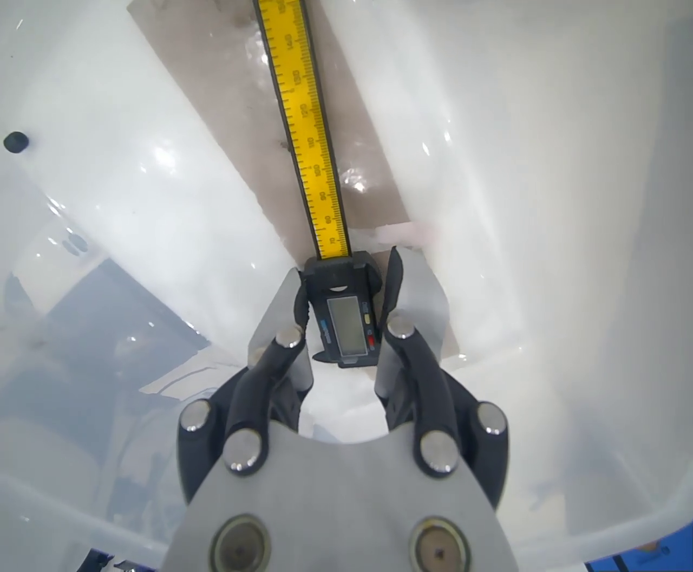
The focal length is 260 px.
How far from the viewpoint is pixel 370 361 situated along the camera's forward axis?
0.14m

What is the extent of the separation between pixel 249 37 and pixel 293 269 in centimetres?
8.9

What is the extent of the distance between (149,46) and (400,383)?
0.474ft

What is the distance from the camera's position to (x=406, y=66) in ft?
0.29

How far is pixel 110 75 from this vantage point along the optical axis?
0.289ft

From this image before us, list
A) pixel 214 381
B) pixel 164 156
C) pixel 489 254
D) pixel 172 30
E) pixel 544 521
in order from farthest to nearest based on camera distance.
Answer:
pixel 544 521 → pixel 214 381 → pixel 489 254 → pixel 164 156 → pixel 172 30

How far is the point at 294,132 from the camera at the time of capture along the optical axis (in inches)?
3.68

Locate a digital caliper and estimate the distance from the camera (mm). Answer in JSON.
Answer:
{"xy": [347, 325], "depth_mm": 128}

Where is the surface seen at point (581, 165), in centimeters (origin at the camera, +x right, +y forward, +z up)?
(10.4, 10.7, 4.8)

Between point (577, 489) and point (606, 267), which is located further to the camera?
point (577, 489)

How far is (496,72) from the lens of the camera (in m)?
0.09

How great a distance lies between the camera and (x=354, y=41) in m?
0.09

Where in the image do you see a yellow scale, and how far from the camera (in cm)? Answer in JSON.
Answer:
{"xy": [306, 124], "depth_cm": 9.2}

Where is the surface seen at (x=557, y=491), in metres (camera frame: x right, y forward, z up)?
(0.266, 0.295, -0.269)

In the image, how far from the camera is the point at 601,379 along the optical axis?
0.607ft

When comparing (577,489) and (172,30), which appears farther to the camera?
(577,489)

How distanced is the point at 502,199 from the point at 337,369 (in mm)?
136

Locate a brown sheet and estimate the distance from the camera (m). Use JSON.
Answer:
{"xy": [217, 109], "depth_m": 0.096}

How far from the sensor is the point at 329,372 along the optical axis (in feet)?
0.57

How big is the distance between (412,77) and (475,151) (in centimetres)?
3.9
